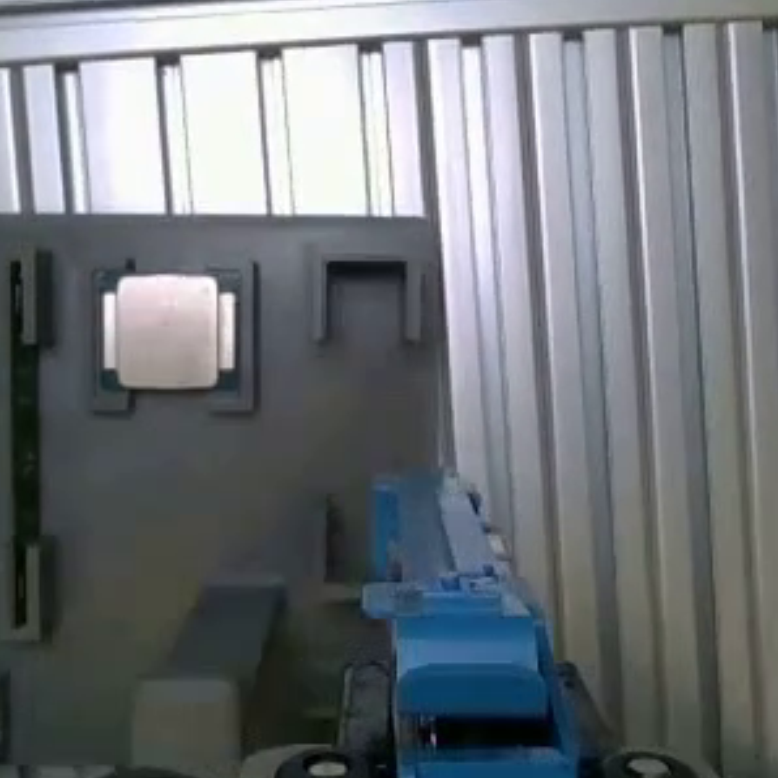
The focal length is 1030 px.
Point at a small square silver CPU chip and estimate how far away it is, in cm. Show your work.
Location: (157, 317)
Opposite edges: (105, 331), (217, 331)
Apparent size = 217 - 105 = 112 px
Actual size: about 4.2 cm
Depth = focal length * actual size / apparent size = 1030 * 4.2 / 112 = 38.6 cm
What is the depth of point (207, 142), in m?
0.398
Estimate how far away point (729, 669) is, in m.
0.413
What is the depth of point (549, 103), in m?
0.402
